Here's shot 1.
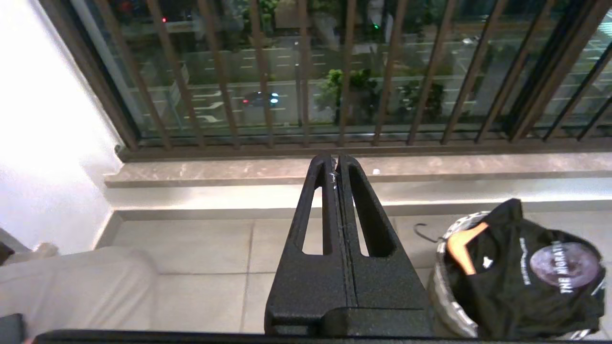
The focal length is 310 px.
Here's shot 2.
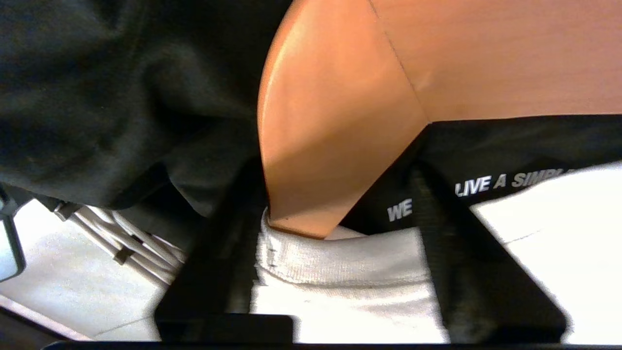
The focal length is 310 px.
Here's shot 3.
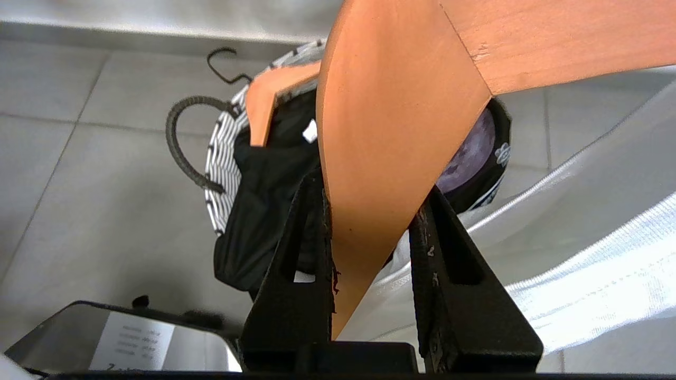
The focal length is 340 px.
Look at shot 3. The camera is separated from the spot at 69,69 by 957 mm.
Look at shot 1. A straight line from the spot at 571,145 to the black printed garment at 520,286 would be 673 mm long.
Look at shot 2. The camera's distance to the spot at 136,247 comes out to 154 mm.
